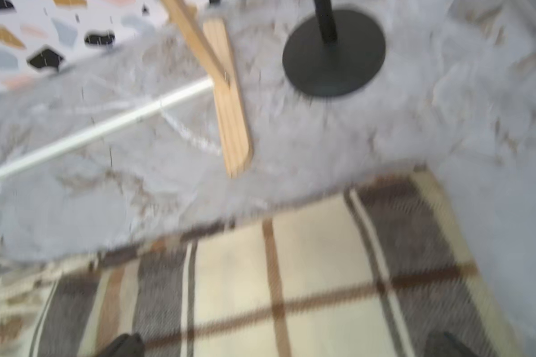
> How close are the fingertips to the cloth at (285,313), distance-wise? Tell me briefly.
The cloth at (285,313) sits 0.131 meters from the gripper's fingertips.
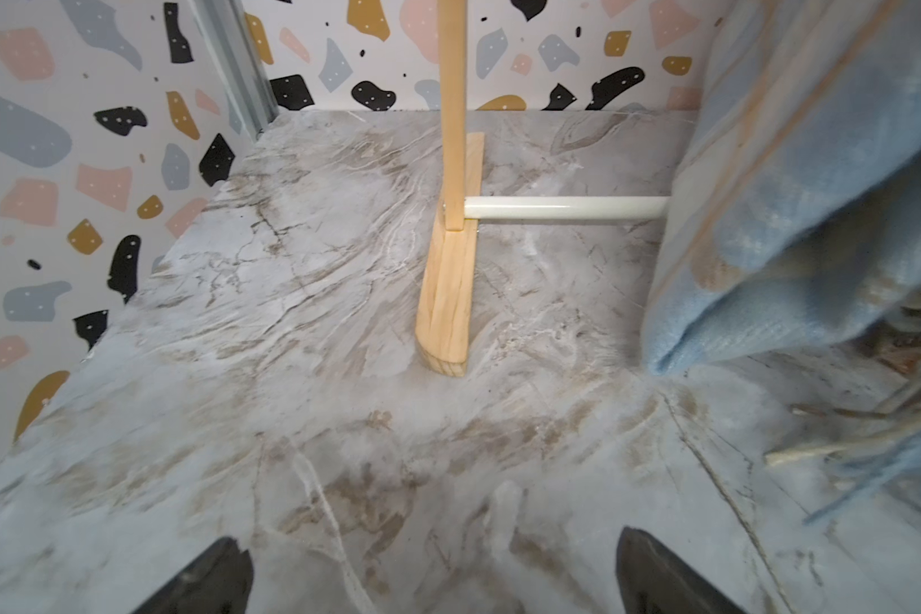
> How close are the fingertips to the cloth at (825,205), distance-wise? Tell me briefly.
The cloth at (825,205) sits 0.137 meters from the gripper's fingertips.
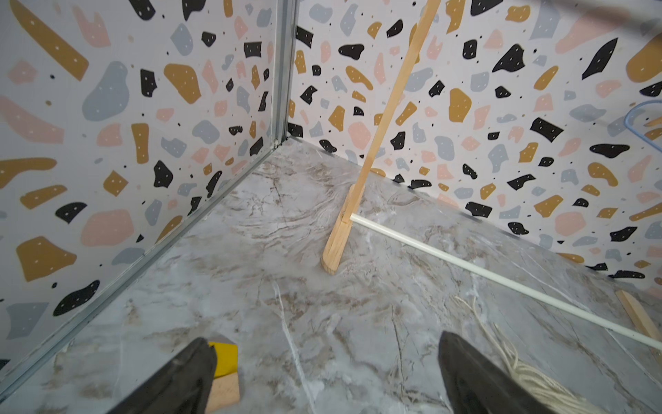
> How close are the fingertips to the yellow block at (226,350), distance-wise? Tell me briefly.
The yellow block at (226,350) sits 0.218 meters from the gripper's fingertips.
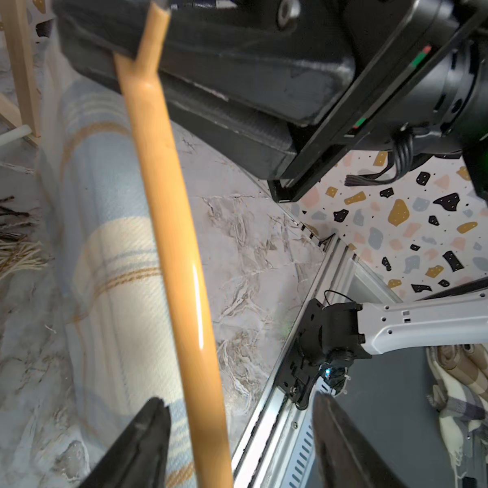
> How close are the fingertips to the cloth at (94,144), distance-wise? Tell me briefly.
The cloth at (94,144) sits 0.161 meters from the gripper's fingertips.
